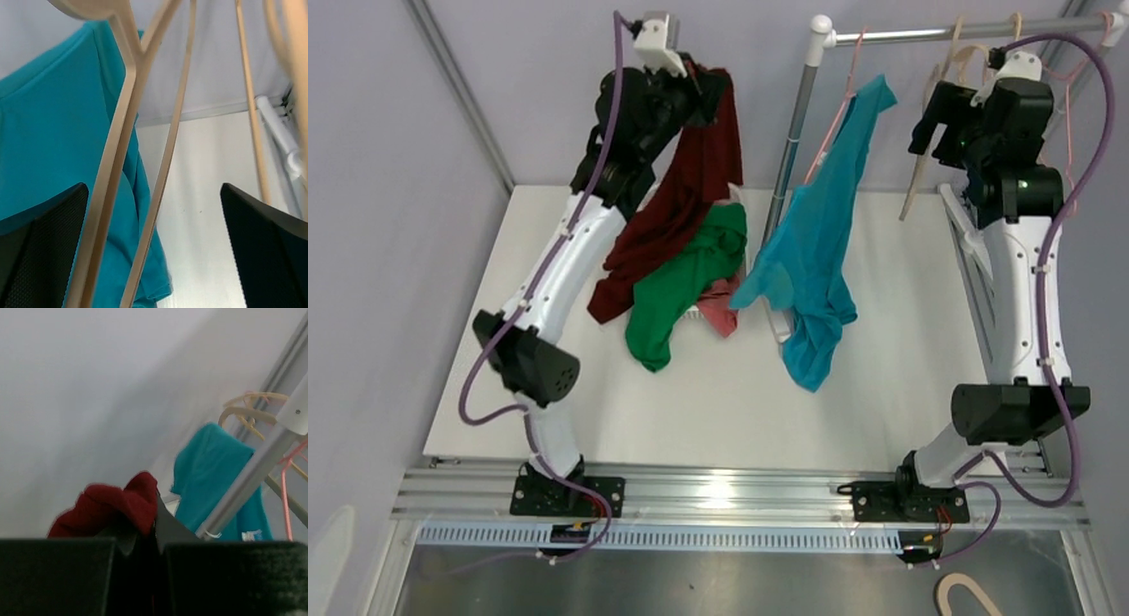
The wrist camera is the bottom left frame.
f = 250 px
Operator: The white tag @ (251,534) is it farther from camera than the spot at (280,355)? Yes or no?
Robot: no
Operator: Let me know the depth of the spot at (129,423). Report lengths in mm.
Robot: around 507 millimetres
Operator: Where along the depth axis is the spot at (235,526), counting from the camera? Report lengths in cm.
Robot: around 32.9 centimetres
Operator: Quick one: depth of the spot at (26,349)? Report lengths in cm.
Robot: around 31.8 centimetres
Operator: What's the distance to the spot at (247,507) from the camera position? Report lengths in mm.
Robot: around 323 millimetres
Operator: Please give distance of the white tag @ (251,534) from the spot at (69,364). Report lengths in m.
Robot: around 0.341 metres
